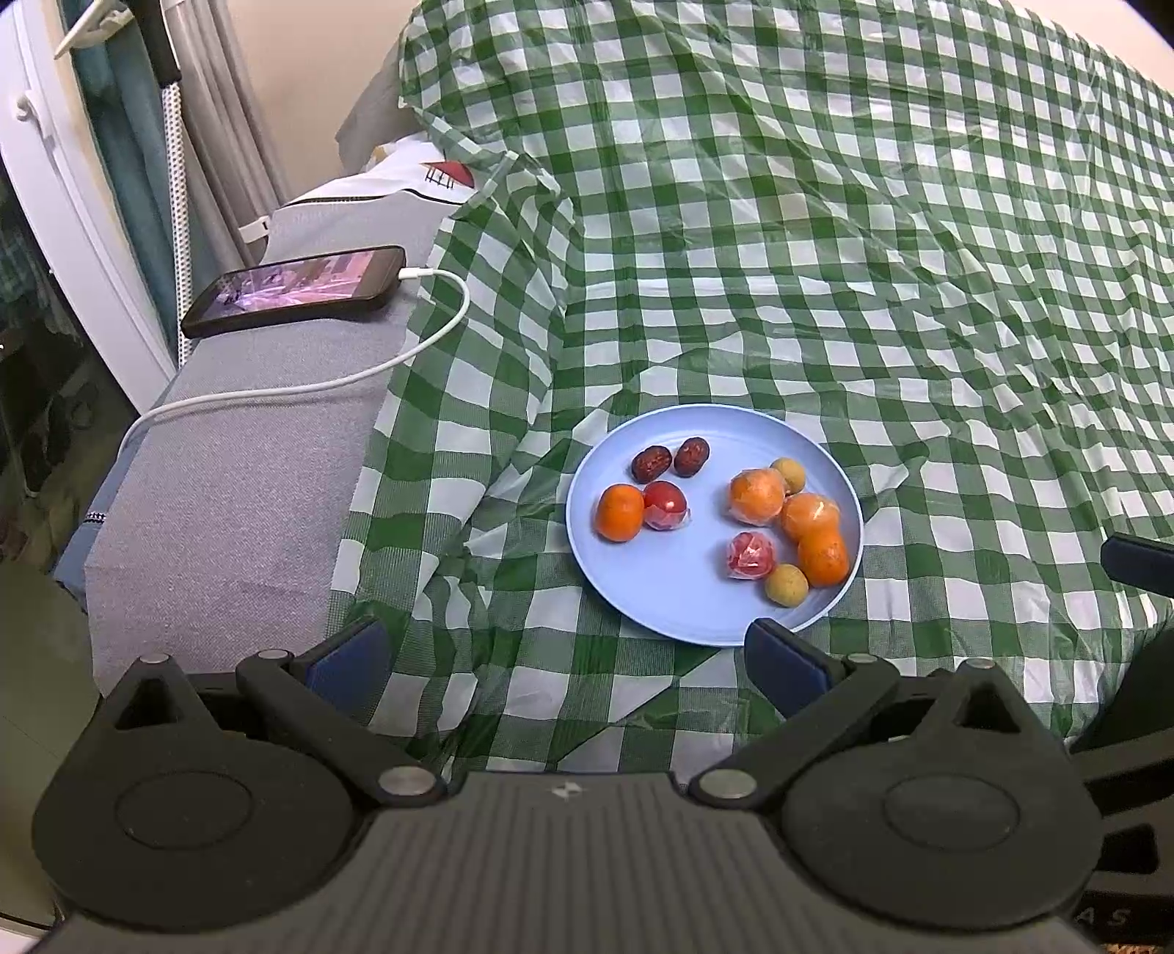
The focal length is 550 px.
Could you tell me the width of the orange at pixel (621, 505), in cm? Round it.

3 centimetres

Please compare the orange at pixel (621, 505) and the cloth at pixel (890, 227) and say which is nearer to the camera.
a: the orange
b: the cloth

a

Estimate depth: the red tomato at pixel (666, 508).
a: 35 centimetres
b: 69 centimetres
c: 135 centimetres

a

